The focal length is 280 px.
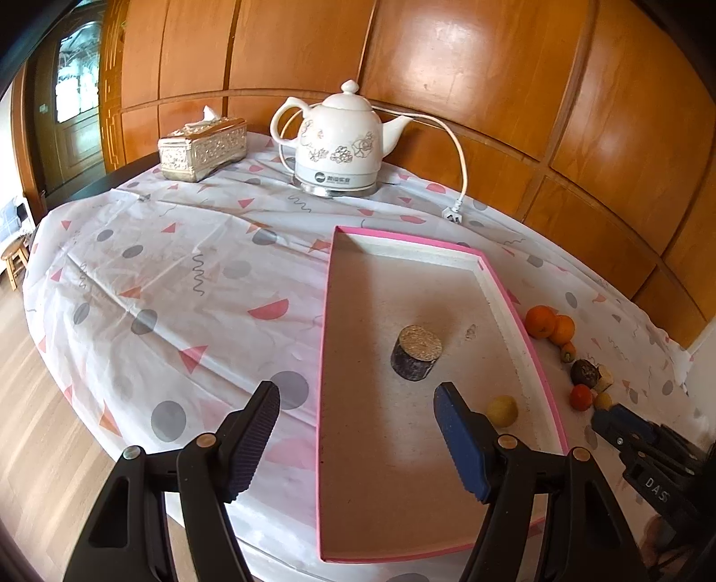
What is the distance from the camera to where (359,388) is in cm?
19.7

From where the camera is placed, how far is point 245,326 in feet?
0.720

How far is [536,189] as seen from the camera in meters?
0.410

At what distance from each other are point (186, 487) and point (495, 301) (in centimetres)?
31.3

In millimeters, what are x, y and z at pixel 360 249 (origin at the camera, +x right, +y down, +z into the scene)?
(6, -71, 311)

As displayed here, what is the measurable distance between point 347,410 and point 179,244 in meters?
0.281

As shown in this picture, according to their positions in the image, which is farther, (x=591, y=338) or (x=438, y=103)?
(x=438, y=103)

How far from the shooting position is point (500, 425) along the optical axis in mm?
179

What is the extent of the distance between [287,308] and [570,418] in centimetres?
31.1

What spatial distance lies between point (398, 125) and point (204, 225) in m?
0.338

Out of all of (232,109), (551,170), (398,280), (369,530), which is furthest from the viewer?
(232,109)

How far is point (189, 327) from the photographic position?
0.205 meters

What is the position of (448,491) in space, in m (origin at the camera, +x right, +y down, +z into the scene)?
(0.063, 0.122, 0.151)

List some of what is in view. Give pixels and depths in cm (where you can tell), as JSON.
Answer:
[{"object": "pink-rimmed shallow box", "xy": [514, 308]}, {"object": "white electric kettle", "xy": [336, 148], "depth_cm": 36.1}, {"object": "tissue box", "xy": [204, 148], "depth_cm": 39.2}, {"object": "red fruit", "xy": [581, 396], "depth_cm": 20.9}, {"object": "small yellow fruit", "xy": [502, 410], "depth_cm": 17.8}, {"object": "stool", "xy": [9, 257]}]

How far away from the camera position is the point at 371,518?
133 millimetres

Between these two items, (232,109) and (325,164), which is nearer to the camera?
(325,164)

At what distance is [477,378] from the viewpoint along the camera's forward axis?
0.220 meters

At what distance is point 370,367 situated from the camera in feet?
0.693
